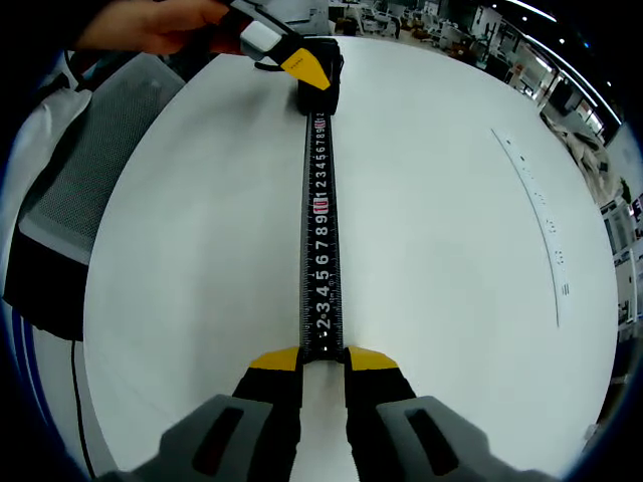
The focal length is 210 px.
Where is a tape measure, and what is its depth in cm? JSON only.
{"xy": [323, 331], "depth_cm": 11.6}
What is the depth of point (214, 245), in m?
0.153
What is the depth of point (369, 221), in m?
0.159
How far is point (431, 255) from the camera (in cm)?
14.9
